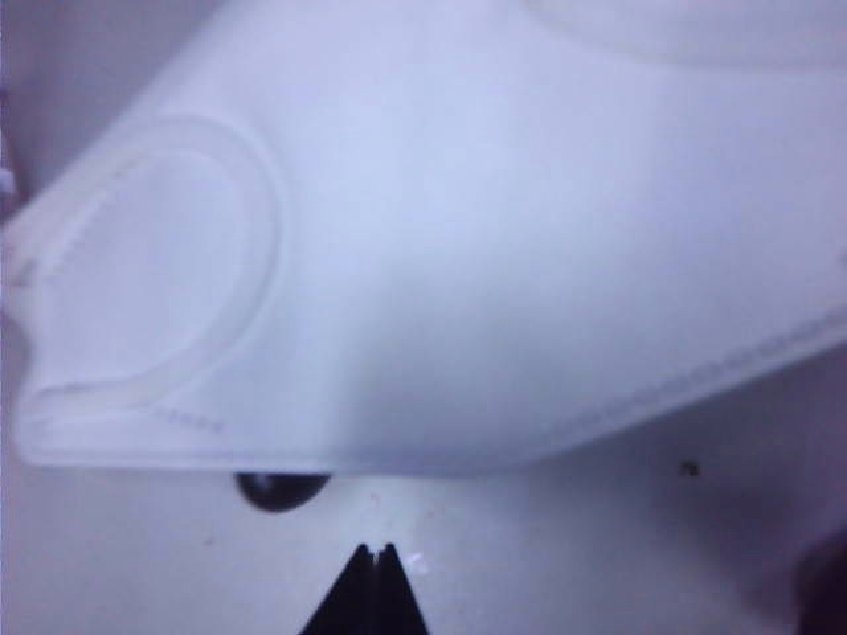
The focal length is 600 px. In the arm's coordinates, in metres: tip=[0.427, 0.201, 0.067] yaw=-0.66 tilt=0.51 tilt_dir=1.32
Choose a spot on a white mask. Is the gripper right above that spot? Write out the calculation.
White mask: at (437, 253)
Going straight down, the gripper lands at: (421, 483)
Offset right in the picture ≈ 0.002 m
Offset up in the picture ≈ 0.047 m
Picture right, in the arm's axes = (cos(yaw), sin(yaw)) = (cos(-0.66), sin(-0.66)) = (0.790, -0.613)
Picture up, in the arm's axes = (-sin(yaw), cos(yaw)) = (0.613, 0.790)
Move = offset right · picture right + offset up · picture up = 0.002 · (0.790, -0.613) + 0.047 · (0.613, 0.790) = (0.030, 0.036) m
New position = tip + move = (0.427, 0.201) + (0.030, 0.036) = (0.457, 0.237) m
Length of the move = √(0.030² + 0.036²) = 0.047 m
Lined up (within 0.02 m)? 0.047 ≥ 0.02, so no
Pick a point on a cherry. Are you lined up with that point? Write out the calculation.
Cherry: at (281, 488)
Going straight down, the gripper lands at: (421, 483)
Offset right in the picture ≈ -0.022 m
Offset up in the picture ≈ 0.003 m
Picture right, in the arm's axes = (cos(yaw), sin(yaw)) = (cos(-0.66), sin(-0.66)) = (0.790, -0.613)
Picture up, in the arm's axes = (-sin(yaw), cos(yaw)) = (0.613, 0.790)
Move = offset right · picture right + offset up · picture up = -0.022 · (0.790, -0.613) + 0.003 · (0.613, 0.790) = (-0.016, 0.016) m
New position = tip + move = (0.427, 0.201) + (-0.016, 0.016) = (0.411, 0.217) m
Length of the move = √((-0.016)² + 0.016²) = 0.023 m
Lined up (within 0.02 m)? 0.023 ≥ 0.02, so no
